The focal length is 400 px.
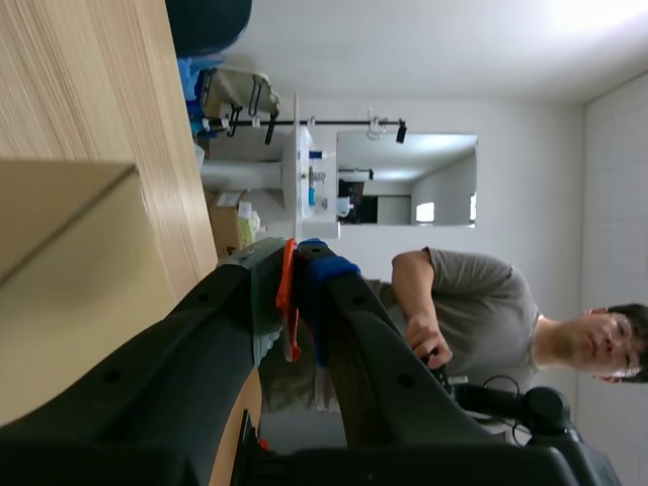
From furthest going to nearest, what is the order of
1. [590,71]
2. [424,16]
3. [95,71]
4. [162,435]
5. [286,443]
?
[590,71] → [424,16] → [286,443] → [95,71] → [162,435]

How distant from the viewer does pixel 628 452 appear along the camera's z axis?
2.012 m

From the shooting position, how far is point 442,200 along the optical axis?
2.598 metres

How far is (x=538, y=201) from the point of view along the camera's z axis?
93.84 inches

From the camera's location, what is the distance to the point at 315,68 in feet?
6.585

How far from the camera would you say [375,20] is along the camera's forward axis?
156.2cm

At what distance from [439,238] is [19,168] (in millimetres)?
2442

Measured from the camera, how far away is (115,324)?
141 millimetres

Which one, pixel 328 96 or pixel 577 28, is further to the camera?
pixel 328 96

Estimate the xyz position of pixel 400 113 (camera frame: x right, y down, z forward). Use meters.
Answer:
(0.428, -0.772, 2.405)

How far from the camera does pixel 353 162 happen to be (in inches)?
104.31

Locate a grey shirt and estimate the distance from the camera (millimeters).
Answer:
(466, 303), 929 millimeters

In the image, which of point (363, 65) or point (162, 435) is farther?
point (363, 65)

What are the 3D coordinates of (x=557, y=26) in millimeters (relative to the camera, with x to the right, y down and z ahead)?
(907, -854, 1559)

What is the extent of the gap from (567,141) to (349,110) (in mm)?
1322

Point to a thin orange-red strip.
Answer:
(288, 303)

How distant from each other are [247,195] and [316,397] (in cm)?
159.8

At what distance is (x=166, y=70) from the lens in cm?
42.0

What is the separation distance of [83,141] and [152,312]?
7.25 inches
